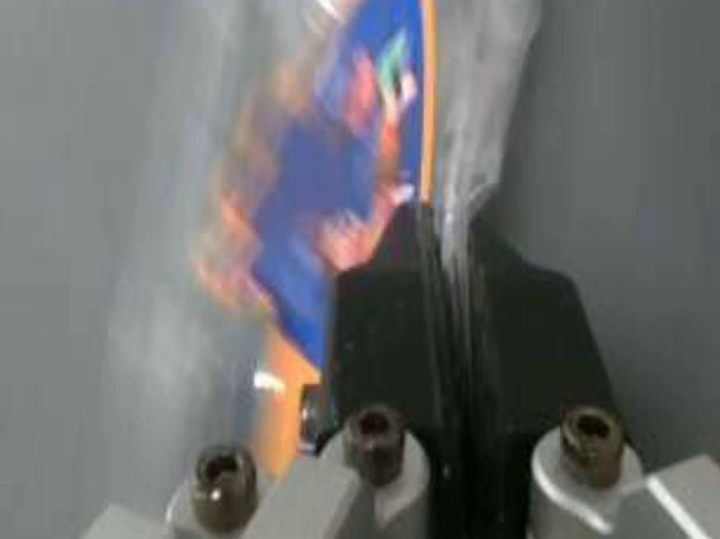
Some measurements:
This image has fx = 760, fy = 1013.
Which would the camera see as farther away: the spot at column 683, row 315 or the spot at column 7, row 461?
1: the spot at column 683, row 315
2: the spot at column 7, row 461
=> 2: the spot at column 7, row 461
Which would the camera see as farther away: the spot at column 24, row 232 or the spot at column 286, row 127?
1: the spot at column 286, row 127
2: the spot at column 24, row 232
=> 2: the spot at column 24, row 232
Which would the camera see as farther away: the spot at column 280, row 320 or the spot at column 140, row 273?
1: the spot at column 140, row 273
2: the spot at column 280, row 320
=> 1: the spot at column 140, row 273
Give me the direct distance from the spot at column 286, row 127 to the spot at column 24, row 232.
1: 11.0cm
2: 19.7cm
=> 1: 11.0cm
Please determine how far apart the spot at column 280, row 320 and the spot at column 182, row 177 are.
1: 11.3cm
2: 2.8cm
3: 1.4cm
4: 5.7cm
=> 4: 5.7cm
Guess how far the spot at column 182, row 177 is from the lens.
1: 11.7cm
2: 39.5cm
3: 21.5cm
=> 3: 21.5cm
